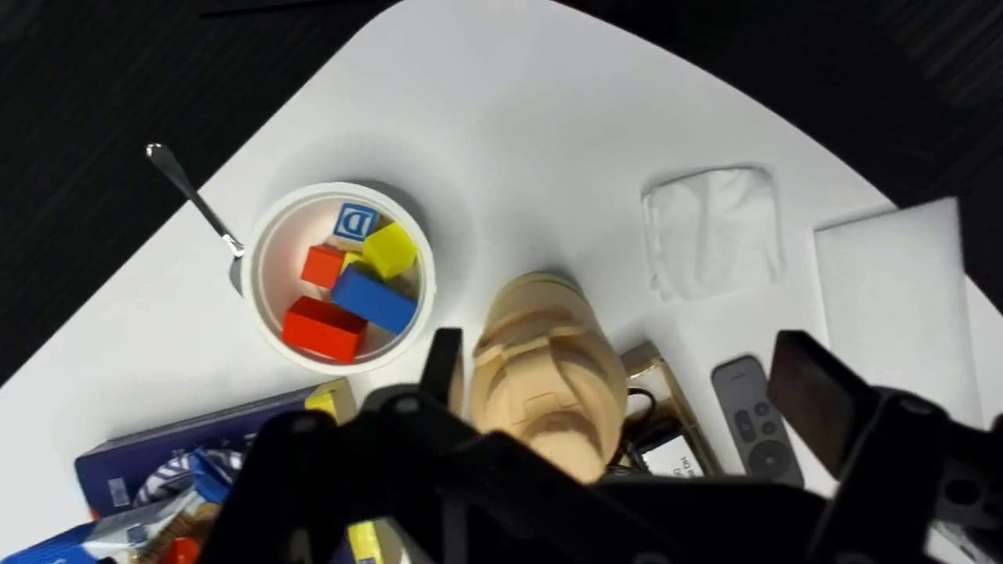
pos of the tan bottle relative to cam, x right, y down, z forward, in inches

0.8, 1.9, 10.8

